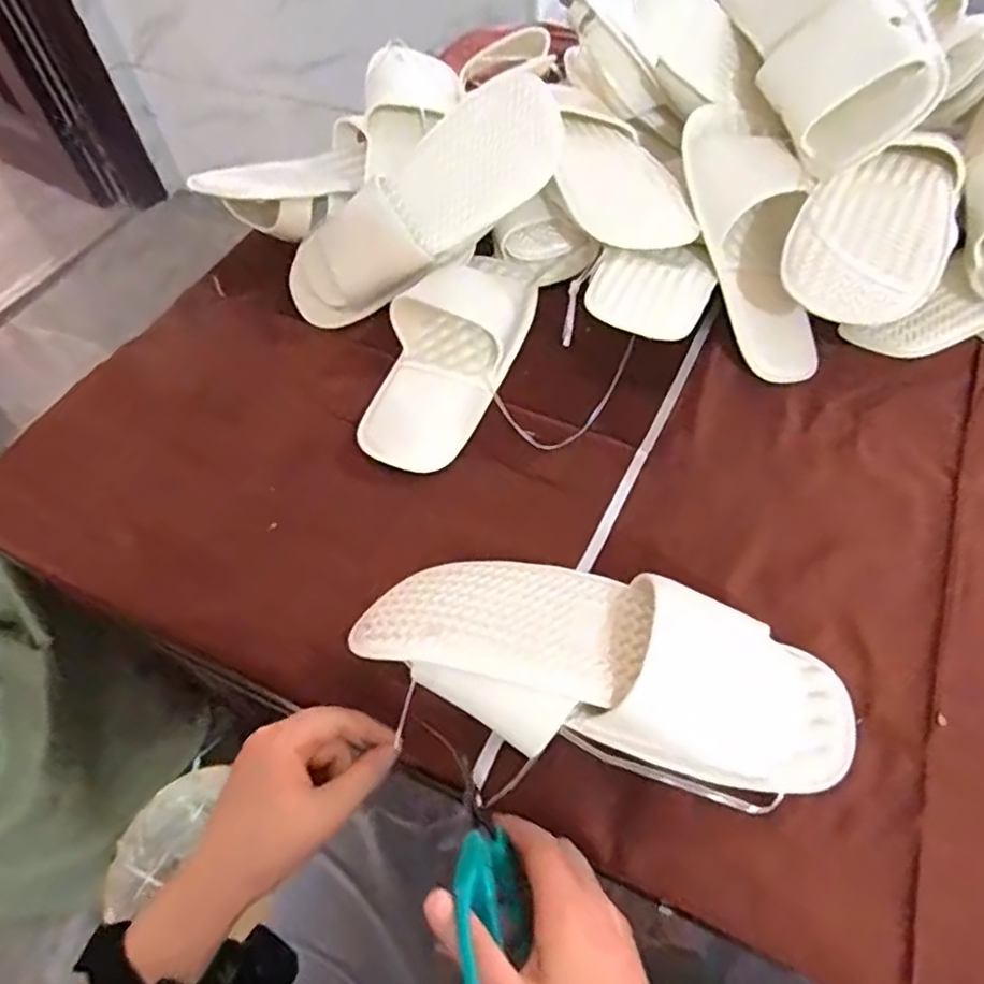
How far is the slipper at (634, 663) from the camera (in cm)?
40.3
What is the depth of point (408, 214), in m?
0.597
